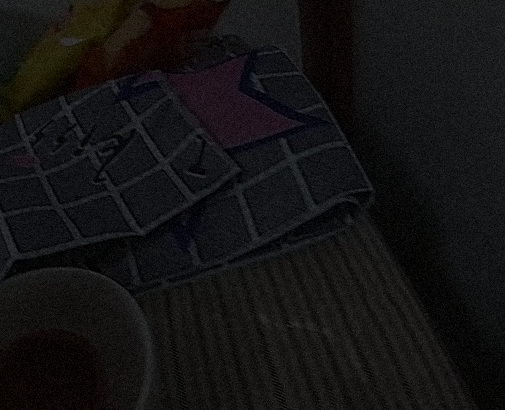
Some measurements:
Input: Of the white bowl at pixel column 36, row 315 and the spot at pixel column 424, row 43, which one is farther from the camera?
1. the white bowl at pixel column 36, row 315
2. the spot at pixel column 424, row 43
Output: 2
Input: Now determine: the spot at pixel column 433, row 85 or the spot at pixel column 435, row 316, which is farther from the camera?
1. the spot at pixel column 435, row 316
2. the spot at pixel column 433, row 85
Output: 1
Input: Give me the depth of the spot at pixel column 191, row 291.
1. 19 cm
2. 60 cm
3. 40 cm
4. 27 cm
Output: 4
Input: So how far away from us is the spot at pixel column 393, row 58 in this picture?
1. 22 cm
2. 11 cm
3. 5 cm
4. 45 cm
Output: 4
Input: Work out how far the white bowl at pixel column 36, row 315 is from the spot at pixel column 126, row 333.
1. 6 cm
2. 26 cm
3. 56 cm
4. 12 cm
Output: 1
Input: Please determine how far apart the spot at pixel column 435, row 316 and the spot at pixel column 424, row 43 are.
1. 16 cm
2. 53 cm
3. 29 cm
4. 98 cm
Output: 3
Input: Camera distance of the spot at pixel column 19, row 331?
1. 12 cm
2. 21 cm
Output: 2
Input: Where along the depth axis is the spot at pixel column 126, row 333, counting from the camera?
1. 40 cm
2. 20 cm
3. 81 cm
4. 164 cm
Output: 2
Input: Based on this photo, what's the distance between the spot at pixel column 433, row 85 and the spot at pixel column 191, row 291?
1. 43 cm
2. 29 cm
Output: 2
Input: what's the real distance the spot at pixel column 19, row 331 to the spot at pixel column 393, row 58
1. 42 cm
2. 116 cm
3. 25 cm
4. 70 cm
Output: 1
